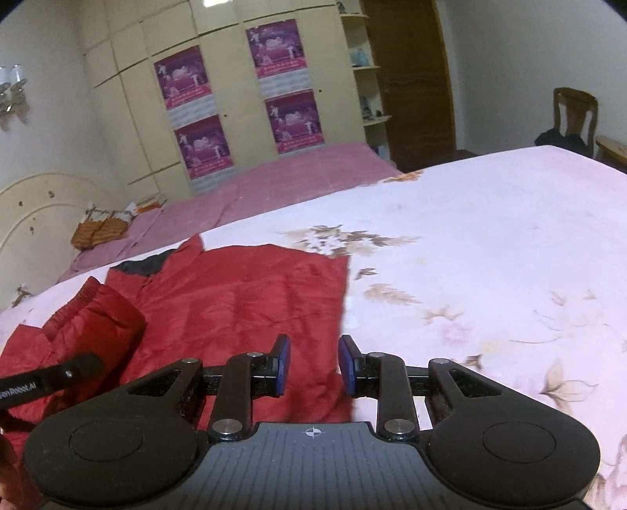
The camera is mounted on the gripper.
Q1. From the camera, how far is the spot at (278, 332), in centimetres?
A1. 26.2 centimetres

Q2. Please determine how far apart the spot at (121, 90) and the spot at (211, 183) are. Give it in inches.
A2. 45.4 inches

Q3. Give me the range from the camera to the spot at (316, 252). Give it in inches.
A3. 14.4 inches

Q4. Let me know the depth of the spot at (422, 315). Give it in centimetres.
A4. 26.1 centimetres

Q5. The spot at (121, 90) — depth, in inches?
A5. 63.5 inches

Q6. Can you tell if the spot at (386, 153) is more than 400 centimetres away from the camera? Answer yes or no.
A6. no

